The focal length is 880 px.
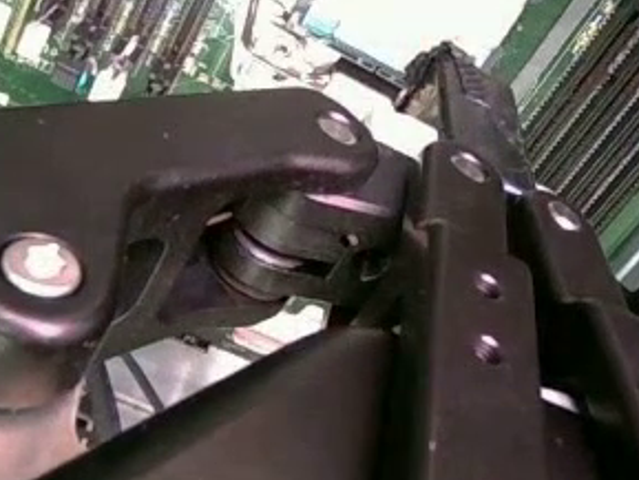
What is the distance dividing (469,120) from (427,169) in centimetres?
2.9

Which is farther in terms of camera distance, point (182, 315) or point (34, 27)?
point (34, 27)

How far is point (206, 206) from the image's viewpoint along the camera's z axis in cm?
10.3

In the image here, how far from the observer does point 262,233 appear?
11.3cm

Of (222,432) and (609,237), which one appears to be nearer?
(222,432)

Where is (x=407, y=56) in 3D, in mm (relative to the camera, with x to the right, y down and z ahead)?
(22, -46, 218)

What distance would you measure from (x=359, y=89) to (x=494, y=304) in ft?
0.462

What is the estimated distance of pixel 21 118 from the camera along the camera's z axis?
90mm

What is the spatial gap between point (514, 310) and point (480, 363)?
1.3 centimetres

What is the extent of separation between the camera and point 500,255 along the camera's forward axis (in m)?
0.104

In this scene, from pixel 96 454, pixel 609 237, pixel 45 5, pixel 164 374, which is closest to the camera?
pixel 96 454

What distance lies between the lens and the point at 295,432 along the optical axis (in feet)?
0.253

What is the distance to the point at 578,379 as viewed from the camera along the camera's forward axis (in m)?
0.099

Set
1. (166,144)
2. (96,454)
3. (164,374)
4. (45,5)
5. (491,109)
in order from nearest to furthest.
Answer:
(96,454)
(166,144)
(491,109)
(45,5)
(164,374)

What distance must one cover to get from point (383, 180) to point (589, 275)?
31 millimetres

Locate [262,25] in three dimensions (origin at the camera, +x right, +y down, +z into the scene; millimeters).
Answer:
(-14, -55, 221)

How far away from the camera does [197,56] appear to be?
0.231 metres

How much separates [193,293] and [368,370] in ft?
0.105

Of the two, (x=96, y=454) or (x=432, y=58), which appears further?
(x=432, y=58)

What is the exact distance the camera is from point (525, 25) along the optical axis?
216mm

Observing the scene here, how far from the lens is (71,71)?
8.69 inches

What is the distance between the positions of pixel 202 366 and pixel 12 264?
245mm

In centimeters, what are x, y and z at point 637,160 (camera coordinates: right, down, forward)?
(8.8, -2.2, 23.4)
